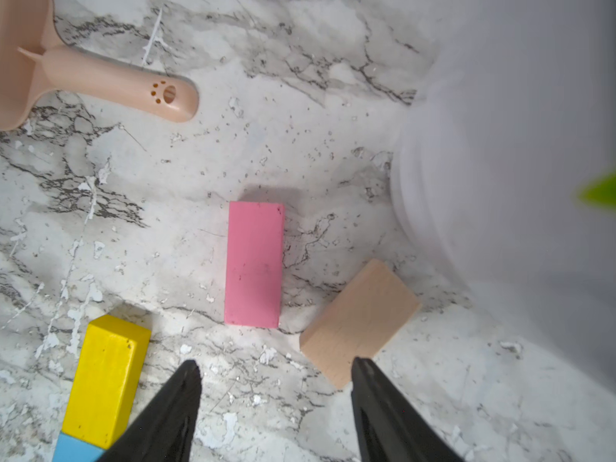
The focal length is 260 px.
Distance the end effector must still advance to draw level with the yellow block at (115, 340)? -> About 4 cm
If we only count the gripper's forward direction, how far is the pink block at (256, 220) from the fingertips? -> About 6 cm
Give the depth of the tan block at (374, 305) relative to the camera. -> About 13 cm
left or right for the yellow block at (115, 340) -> Left
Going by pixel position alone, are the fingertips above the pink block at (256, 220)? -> No
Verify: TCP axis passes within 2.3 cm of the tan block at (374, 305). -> No
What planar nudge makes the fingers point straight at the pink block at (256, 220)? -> 1 cm left; 3 cm up
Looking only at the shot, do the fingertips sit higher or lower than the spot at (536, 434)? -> Higher
